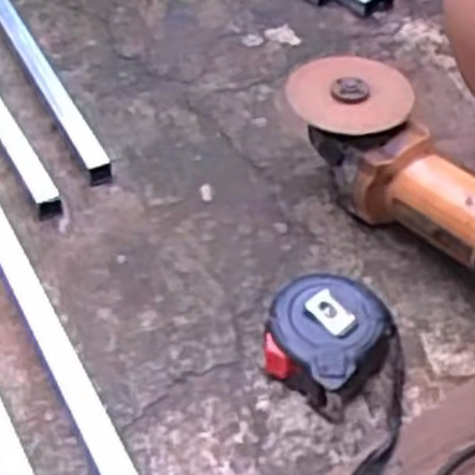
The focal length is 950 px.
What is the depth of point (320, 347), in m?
0.62
